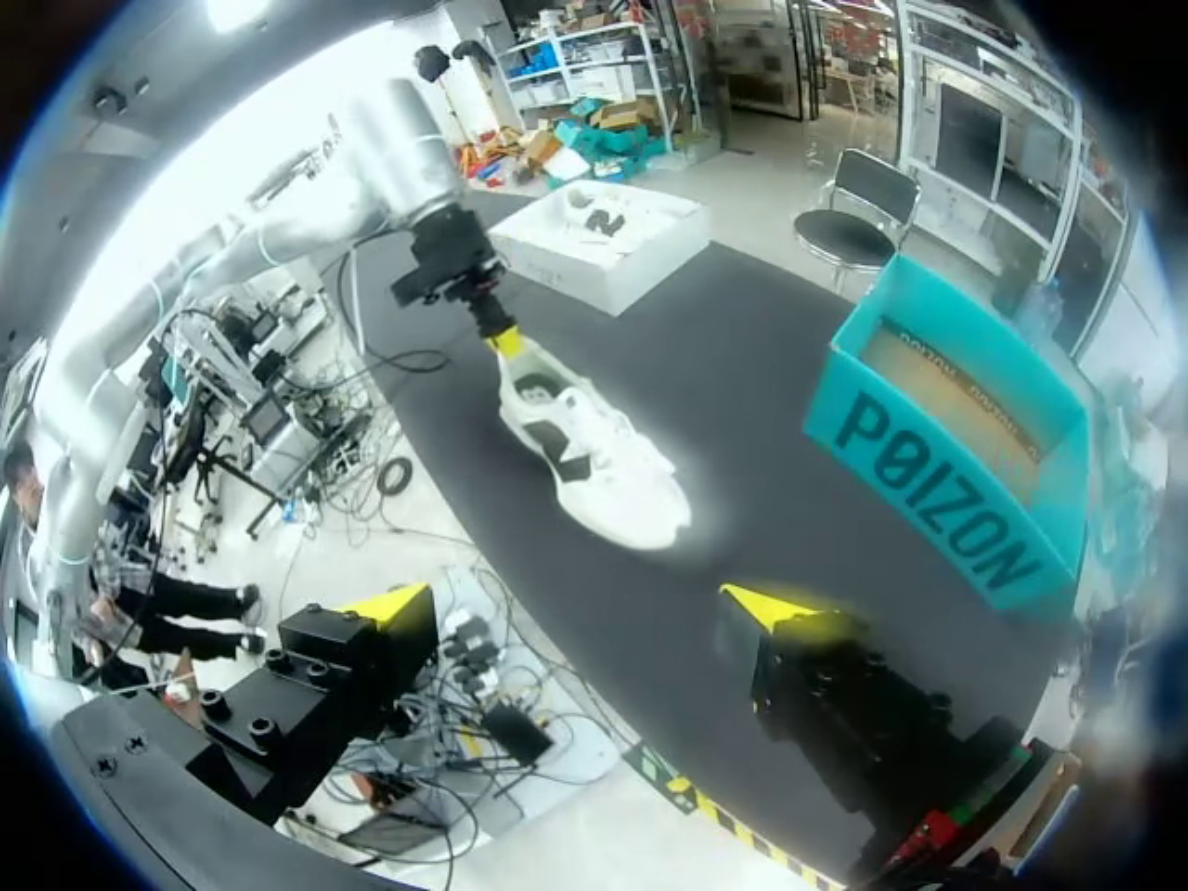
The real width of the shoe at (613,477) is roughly 0.102 m.
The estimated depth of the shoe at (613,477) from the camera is 0.393 m.
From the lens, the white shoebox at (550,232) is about 0.845 m away.
